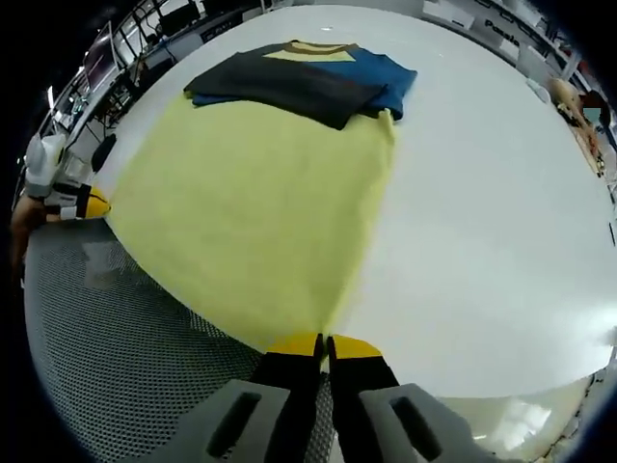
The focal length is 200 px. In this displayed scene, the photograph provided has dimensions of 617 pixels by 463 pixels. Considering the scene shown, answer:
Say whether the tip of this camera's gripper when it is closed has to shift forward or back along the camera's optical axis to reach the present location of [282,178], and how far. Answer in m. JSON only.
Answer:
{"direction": "forward", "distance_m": 0.032}

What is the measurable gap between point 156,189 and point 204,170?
7.1 cm

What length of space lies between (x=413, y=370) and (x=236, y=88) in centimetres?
36.4

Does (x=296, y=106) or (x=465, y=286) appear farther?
(x=296, y=106)

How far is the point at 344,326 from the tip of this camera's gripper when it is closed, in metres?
0.008

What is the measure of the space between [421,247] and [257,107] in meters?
0.225

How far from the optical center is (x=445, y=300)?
126 mm

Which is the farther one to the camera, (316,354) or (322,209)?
(322,209)

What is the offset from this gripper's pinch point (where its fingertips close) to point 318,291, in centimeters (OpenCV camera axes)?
(-1.0, -2.2, -0.4)

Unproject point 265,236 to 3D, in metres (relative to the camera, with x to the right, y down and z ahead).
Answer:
(-0.035, -0.001, 0.138)

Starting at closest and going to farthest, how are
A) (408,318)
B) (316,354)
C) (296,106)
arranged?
1. (316,354)
2. (408,318)
3. (296,106)

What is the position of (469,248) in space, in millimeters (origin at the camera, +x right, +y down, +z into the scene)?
(129, 8, 136)

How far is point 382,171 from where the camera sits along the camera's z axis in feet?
0.514

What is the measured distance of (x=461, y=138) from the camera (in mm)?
173

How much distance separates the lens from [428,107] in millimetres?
189

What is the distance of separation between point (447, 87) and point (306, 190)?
12.35 inches

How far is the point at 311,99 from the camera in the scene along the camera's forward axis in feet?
0.600

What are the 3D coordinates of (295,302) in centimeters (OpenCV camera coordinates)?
(-1.3, 4.0, 12.3)

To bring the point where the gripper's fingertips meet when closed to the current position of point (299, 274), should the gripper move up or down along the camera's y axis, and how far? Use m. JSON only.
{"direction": "up", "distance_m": 0.033}

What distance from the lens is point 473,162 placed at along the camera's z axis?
0.533 ft

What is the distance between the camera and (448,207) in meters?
0.148

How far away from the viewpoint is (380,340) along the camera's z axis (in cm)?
12.2

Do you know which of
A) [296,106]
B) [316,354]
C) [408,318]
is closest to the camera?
[316,354]

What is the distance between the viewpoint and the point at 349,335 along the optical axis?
124 mm

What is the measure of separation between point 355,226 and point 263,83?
22.4cm

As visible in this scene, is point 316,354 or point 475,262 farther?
point 475,262

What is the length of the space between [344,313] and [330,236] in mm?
52
